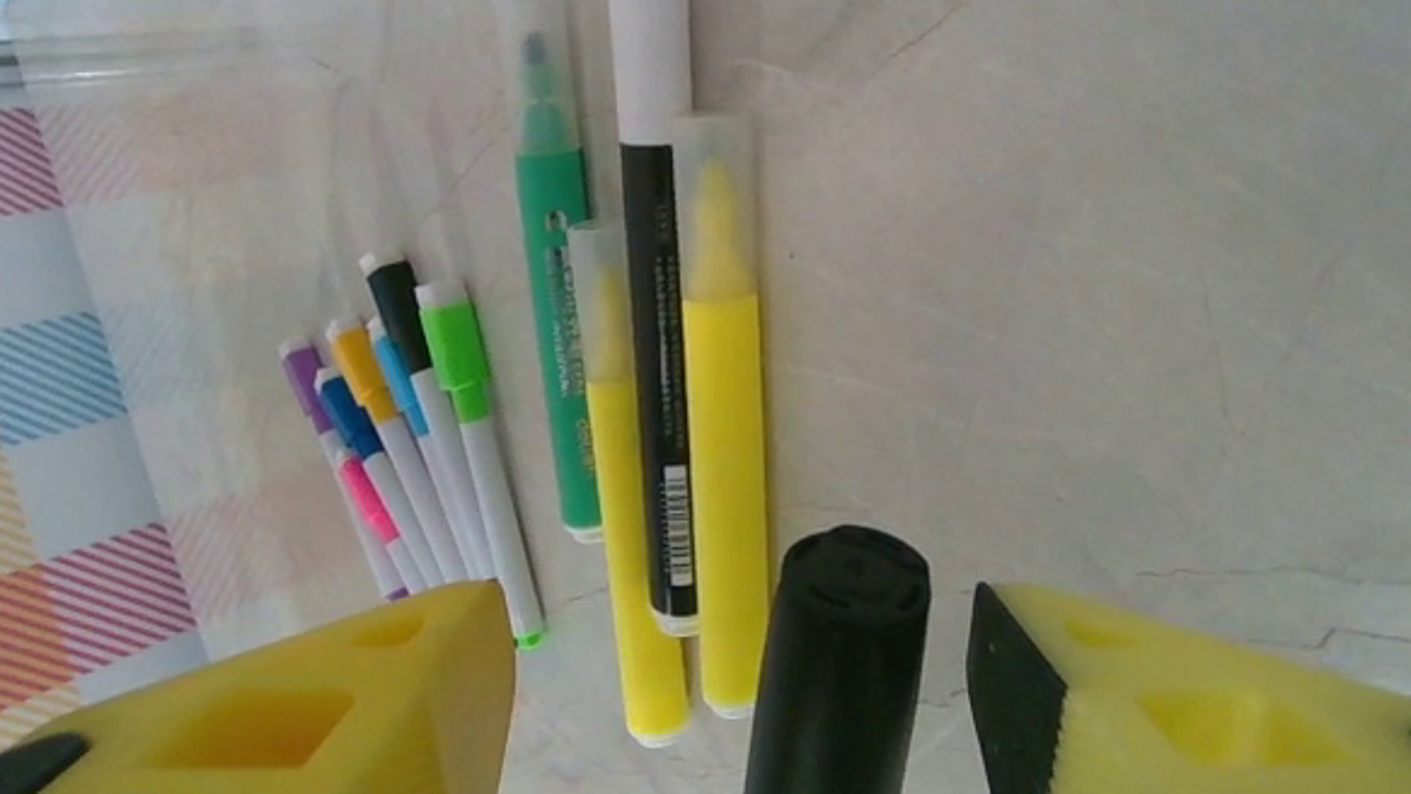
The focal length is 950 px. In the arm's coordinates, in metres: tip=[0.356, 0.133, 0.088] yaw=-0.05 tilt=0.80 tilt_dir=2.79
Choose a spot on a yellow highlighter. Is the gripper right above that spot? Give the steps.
Yellow highlighter: at (654, 693)
Where the gripper would land: (1091, 411)
Gap right in the image ≈ -0.097 m
Gap up in the image ≈ -0.098 m
Image right, in the arm's axes = (cos(yaw), sin(yaw)) = (cos(-0.05), sin(-0.05)) = (0.999, -0.050)
Image up, in the arm's axes = (-sin(yaw), cos(yaw)) = (0.050, 0.999)
Move = gap right × image right + gap up × image up = -0.097 × (0.999, -0.050) + (-0.098) × (0.050, 0.999) = (-0.102, -0.093) m
Goal = tip + move = (0.356, 0.133) + (-0.102, -0.093) = (0.254, 0.040) m
Distance to move = √((-0.102)² + (-0.093)²) = 0.138 m
Lined up (within 0.02 m)? 0.138 ≥ 0.02, so no
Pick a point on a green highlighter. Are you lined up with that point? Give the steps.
Green highlighter: at (553, 173)
Where the gripper would land: (1091, 411)
Gap right in the image ≈ -0.123 m
Gap up in the image ≈ 0.027 m
Image right, in the arm's axes = (cos(yaw), sin(yaw)) = (cos(-0.05), sin(-0.05)) = (0.999, -0.050)
Image up, in the arm's axes = (-sin(yaw), cos(yaw)) = (0.050, 0.999)
Move = gap right × image right + gap up × image up = -0.123 × (0.999, -0.050) + 0.027 × (0.050, 0.999) = (-0.122, 0.033) m
Goal = tip + move = (0.356, 0.133) + (-0.122, 0.033) = (0.234, 0.166) m
Distance to move = √((-0.122)² + 0.033²) = 0.126 m
Lined up (within 0.02 m)? 0.126 ≥ 0.02, so no
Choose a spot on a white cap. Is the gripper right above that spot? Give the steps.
White cap: at (649, 8)
Where the gripper would land: (1091, 411)
Gap right in the image ≈ -0.086 m
Gap up in the image ≈ 0.062 m
Image right, in the arm's axes = (cos(yaw), sin(yaw)) = (cos(-0.05), sin(-0.05)) = (0.999, -0.050)
Image up, in the arm's axes = (-sin(yaw), cos(yaw)) = (0.050, 0.999)
Move = gap right × image right + gap up × image up = -0.086 × (0.999, -0.050) + 0.062 × (0.050, 0.999) = (-0.083, 0.066) m
Goal = tip + move = (0.356, 0.133) + (-0.083, 0.066) = (0.273, 0.199) m
Distance to move = √((-0.083)² + 0.066²) = 0.106 m
Lined up (within 0.02 m)? 0.106 ≥ 0.02, so no
